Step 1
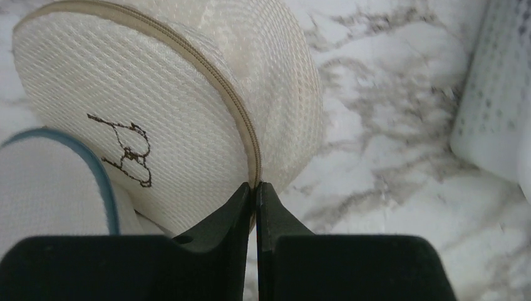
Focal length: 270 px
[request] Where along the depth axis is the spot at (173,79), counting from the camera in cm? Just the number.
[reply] 13.0
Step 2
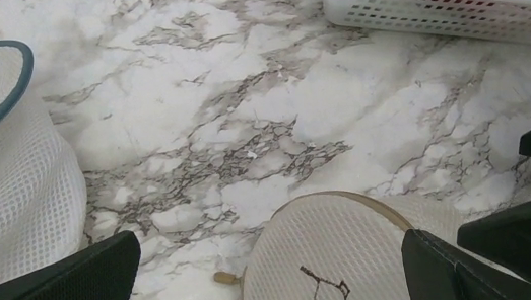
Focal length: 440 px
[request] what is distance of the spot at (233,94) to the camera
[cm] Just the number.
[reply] 40.9
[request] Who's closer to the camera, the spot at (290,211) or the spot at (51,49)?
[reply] spot at (290,211)
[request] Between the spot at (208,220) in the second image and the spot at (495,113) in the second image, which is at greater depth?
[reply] spot at (495,113) in the second image
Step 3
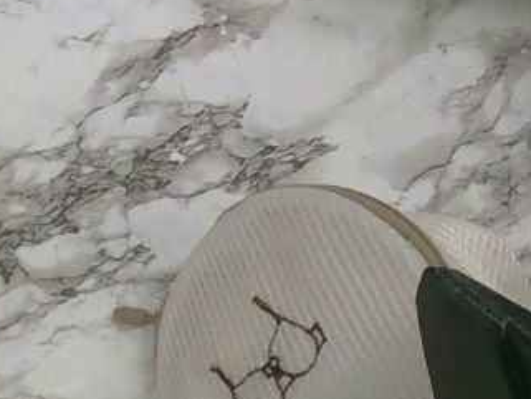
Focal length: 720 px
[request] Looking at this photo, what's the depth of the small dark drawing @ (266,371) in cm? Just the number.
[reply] 29.1
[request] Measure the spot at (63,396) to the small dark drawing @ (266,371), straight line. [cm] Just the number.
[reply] 11.2
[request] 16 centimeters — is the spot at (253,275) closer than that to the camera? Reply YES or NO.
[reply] NO
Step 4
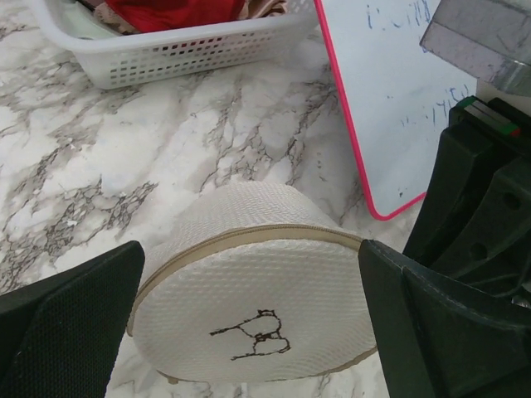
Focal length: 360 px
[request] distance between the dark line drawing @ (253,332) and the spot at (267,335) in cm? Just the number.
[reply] 1.0
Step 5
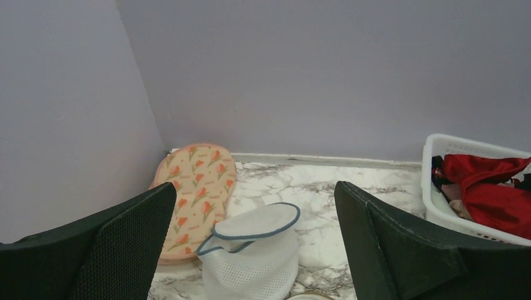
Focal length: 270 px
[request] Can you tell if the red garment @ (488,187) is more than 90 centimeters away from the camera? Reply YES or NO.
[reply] NO
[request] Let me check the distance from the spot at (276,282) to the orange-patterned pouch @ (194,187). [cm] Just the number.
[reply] 28.4
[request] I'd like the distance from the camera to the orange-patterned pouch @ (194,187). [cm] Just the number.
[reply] 60.6
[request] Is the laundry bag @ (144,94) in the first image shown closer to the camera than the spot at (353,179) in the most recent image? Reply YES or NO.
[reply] YES
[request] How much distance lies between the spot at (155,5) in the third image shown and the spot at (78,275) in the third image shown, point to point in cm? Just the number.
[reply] 16.8
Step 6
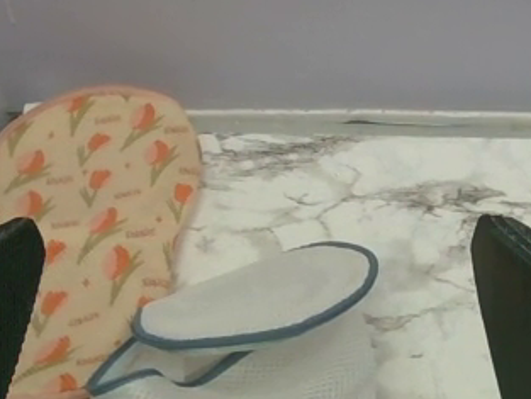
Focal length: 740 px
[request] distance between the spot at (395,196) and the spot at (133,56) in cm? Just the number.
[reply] 27.9
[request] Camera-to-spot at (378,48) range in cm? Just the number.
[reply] 65.3
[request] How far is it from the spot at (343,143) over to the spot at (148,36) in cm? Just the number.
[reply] 20.5
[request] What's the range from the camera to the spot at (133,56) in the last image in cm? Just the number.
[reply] 69.2
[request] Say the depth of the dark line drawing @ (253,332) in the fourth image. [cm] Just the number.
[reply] 19.6
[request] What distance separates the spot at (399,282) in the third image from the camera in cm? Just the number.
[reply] 26.3
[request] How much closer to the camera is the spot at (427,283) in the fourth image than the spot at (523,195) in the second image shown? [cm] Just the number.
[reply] 30.7
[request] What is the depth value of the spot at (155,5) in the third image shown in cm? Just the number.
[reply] 42.2
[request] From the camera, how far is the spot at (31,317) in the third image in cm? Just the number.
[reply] 35.0
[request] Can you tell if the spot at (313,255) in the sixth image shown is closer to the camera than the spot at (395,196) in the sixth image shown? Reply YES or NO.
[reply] YES
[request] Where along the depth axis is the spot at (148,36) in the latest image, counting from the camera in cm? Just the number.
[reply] 67.3
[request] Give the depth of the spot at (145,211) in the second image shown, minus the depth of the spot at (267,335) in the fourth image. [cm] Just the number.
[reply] 15.8
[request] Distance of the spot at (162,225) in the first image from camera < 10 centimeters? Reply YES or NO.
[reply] NO
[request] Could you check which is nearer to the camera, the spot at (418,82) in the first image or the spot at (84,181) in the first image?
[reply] spot at (84,181) in the first image
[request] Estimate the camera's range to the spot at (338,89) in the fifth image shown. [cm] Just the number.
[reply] 60.4
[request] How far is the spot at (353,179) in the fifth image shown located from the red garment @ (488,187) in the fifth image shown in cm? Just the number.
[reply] 26.0
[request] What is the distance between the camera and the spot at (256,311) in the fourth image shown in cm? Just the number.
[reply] 18.4
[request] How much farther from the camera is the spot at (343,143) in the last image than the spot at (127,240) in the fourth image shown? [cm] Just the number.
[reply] 31.3
